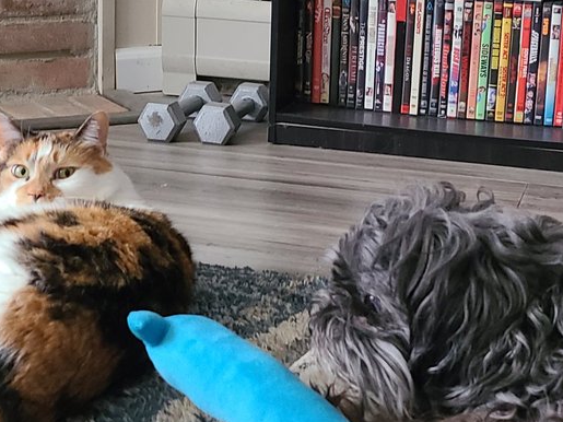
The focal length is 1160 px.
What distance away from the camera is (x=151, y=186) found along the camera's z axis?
2163 millimetres

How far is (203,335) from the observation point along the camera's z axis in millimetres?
1101

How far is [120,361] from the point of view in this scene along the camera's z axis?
1223 millimetres

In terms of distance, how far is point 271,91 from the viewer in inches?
98.4

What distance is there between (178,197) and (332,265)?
90 centimetres

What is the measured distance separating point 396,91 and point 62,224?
141cm

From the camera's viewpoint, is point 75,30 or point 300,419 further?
point 75,30

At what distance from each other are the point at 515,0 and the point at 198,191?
818mm

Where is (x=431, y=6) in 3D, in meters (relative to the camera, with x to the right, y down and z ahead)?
(0.32, -0.44, 2.46)

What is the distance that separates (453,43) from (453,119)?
6.6 inches

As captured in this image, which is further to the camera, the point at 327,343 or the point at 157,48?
the point at 157,48

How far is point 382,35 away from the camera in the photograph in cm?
252

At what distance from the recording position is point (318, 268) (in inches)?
68.9

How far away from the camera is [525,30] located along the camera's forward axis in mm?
2419

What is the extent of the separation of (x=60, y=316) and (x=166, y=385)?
0.21m

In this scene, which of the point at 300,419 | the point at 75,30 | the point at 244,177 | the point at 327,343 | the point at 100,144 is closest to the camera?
the point at 300,419

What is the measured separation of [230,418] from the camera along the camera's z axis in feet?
3.40

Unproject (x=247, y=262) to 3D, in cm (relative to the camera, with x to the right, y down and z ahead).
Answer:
(-5, 8, 177)

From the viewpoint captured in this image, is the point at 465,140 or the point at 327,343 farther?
the point at 465,140

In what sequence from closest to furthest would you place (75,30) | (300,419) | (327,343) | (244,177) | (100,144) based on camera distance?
(300,419), (327,343), (100,144), (244,177), (75,30)

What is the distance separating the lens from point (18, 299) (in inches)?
43.8

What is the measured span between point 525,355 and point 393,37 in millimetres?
1516

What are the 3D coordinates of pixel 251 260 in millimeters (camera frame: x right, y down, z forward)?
(-44, 75, 1779)
